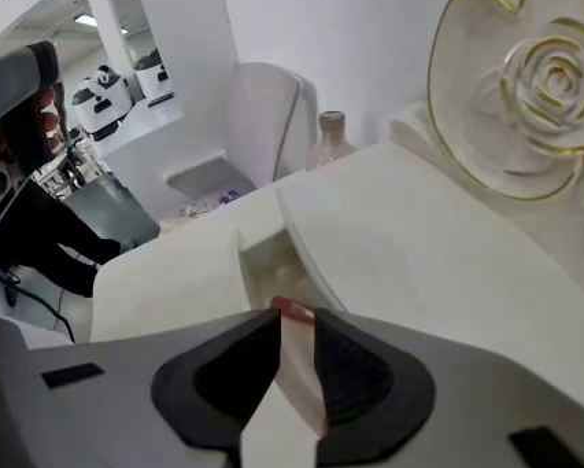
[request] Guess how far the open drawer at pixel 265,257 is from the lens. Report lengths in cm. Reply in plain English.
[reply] The depth of the open drawer at pixel 265,257 is 17.9 centimetres.
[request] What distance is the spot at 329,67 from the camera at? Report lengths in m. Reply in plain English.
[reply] The distance from the camera to the spot at 329,67 is 0.244 metres.
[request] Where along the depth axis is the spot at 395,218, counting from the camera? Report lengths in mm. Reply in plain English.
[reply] In camera coordinates, the spot at 395,218 has a depth of 130 millimetres.
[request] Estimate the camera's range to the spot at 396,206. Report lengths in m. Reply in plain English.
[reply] The range from the camera to the spot at 396,206 is 0.136 metres.
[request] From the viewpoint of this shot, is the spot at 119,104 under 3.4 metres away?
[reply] Yes
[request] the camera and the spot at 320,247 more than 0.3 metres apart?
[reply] No
